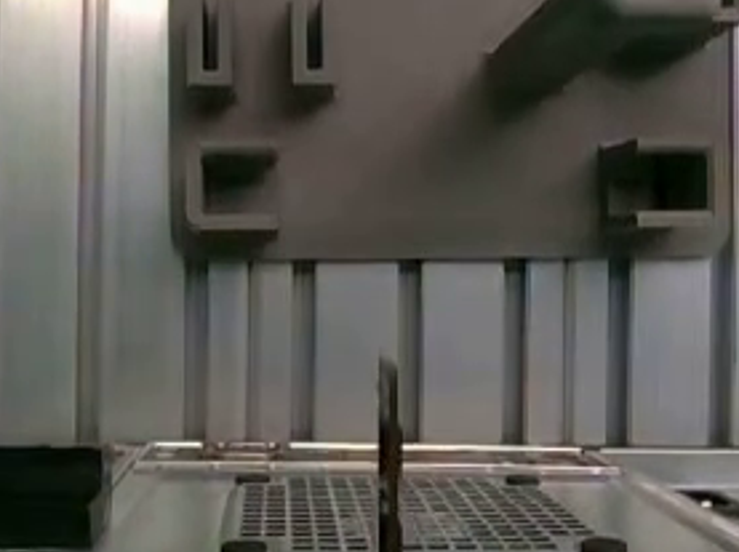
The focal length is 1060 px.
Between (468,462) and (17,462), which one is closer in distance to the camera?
(17,462)

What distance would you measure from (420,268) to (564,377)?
0.223 feet

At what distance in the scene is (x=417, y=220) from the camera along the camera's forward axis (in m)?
0.391

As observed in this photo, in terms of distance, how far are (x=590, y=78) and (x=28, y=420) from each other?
0.797 ft

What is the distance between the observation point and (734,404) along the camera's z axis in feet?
1.325

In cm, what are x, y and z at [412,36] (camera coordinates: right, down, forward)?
(1.5, -8.8, 38.9)

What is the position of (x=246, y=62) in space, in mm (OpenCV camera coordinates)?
(-45, -78, 384)

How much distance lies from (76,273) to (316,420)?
0.103 m

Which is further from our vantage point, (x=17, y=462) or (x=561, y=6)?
(x=561, y=6)

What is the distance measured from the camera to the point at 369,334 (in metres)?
0.393

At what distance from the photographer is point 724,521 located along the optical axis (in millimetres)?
274

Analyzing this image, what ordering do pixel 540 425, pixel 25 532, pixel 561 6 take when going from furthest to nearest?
pixel 540 425 > pixel 561 6 > pixel 25 532

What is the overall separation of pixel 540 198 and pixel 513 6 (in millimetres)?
72

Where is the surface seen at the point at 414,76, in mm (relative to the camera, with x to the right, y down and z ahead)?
(16, -74, 390)

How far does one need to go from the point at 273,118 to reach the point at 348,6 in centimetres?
4.9

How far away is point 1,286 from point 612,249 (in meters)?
0.226

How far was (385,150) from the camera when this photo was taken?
0.389 meters

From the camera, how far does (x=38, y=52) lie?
1.251 ft

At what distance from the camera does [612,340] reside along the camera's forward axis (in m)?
0.402

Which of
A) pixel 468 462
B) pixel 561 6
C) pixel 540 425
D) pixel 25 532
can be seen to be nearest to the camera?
pixel 25 532

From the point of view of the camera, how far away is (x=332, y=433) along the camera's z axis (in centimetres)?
39.1

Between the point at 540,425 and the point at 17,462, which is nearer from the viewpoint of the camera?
the point at 17,462

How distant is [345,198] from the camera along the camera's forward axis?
388mm
